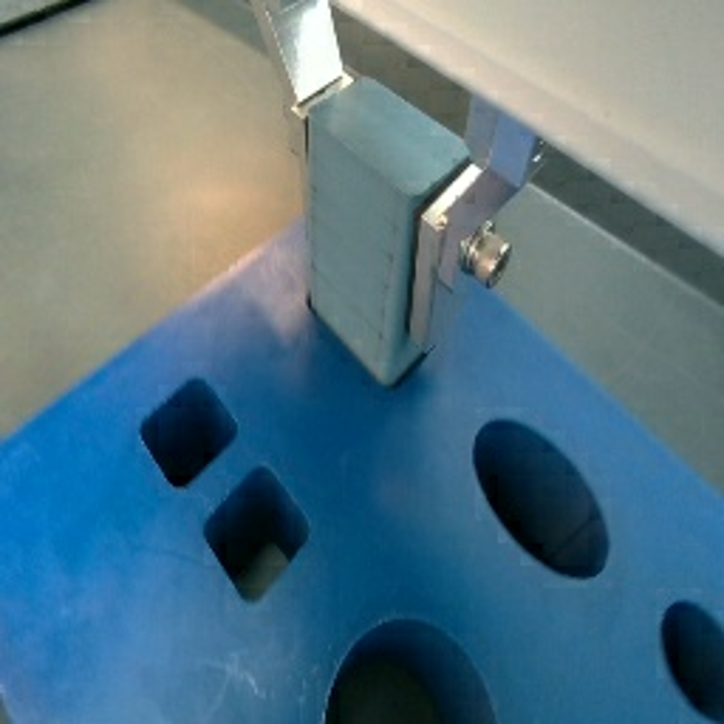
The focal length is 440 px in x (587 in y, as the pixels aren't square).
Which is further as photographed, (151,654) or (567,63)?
(151,654)

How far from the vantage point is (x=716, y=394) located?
0.756 feet

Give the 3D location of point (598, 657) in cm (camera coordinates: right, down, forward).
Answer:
(6.5, 5.9, 11.7)

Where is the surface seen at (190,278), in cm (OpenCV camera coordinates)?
(-8.5, -3.2, 22.9)

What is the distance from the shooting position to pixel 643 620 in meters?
0.122

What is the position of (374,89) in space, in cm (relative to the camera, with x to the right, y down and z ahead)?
(0.6, -5.9, 12.7)

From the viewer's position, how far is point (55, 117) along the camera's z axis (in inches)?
10.96

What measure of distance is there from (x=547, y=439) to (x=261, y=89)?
273mm

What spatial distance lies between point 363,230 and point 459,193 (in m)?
0.026

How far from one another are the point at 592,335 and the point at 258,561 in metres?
0.195

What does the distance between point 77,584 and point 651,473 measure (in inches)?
6.81

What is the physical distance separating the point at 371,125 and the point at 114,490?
10.4cm

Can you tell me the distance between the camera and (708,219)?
0.062m

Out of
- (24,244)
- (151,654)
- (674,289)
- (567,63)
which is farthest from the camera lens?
(674,289)

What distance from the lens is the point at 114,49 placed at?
12.68 inches

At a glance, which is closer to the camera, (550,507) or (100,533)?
(100,533)

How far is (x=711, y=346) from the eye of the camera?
0.246 meters

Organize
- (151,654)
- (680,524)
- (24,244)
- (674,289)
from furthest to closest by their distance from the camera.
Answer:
(674,289), (24,244), (680,524), (151,654)

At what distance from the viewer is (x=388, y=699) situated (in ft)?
0.485

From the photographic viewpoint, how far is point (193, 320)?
15.4 cm

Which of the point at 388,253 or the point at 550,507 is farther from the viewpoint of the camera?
the point at 550,507

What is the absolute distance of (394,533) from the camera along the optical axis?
12.7cm

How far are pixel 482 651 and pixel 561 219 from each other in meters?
0.234
